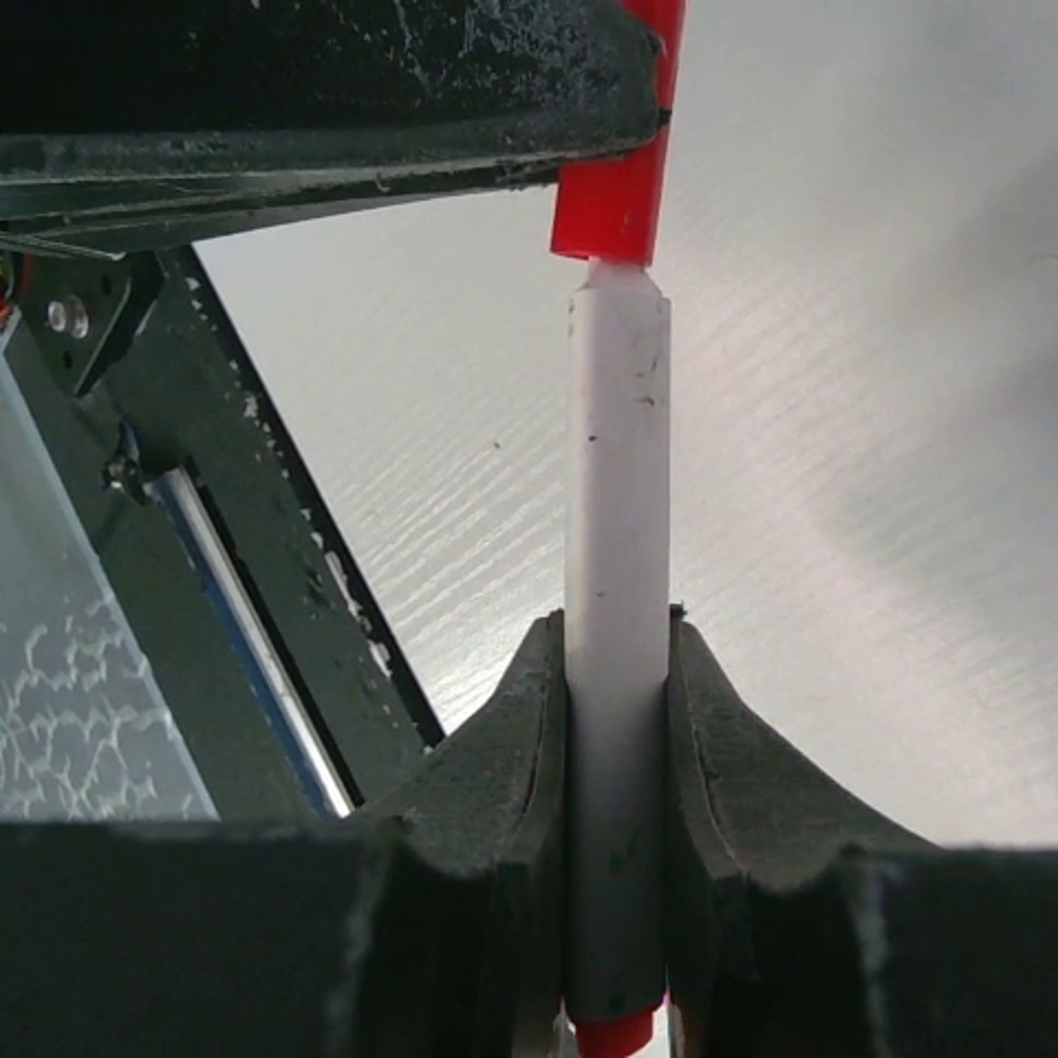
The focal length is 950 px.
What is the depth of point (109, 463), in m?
0.317
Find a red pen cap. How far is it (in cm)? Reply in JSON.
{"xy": [607, 210], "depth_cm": 10.6}
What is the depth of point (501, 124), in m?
0.100
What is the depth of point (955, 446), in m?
0.162
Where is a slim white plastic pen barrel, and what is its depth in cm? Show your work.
Pixel: (620, 307)
Endpoints: (565, 642), (668, 642)
Span in pixels = 668 - 565 = 103 px
Real span ≈ 1.2 cm
Depth = focal length · real span / span in pixels = 950 · 1.2 / 103 = 11.1 cm
